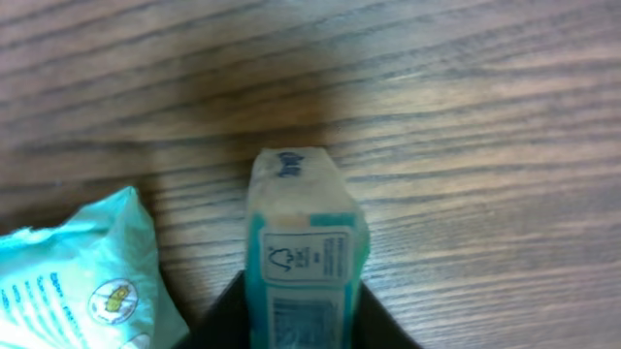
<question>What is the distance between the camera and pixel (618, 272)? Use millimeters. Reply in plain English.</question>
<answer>The depth is 138 millimetres.</answer>
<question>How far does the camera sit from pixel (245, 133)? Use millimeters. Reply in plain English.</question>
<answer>Close to 107 millimetres.</answer>
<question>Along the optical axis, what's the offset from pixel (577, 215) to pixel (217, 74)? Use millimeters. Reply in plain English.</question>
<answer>Estimated -26 millimetres.</answer>
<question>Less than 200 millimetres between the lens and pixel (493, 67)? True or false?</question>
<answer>true</answer>
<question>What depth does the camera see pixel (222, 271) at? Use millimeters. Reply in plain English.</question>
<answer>About 125 millimetres from the camera.</answer>
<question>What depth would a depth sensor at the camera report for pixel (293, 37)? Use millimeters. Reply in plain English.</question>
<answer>I'd say 98 millimetres.</answer>
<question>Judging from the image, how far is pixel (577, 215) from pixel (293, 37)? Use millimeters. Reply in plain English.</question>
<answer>Close to 132 millimetres.</answer>
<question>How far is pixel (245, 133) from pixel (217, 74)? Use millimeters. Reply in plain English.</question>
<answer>I get 21 millimetres.</answer>
